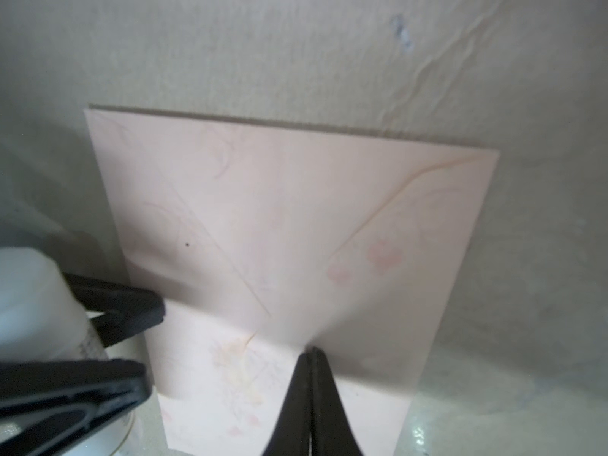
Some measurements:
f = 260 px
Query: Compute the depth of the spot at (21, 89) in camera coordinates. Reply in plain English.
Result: Around 0.08 m.
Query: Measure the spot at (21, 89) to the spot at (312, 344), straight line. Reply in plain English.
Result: Approximately 0.11 m.
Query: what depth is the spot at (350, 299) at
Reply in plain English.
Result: Looks like 0.08 m.
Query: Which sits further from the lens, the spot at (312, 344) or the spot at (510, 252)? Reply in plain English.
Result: The spot at (312, 344) is the more distant one.
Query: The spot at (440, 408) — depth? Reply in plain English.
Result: Roughly 0.09 m from the viewpoint.
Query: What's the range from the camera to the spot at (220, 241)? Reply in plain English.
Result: The camera is 0.08 m from the spot at (220, 241).
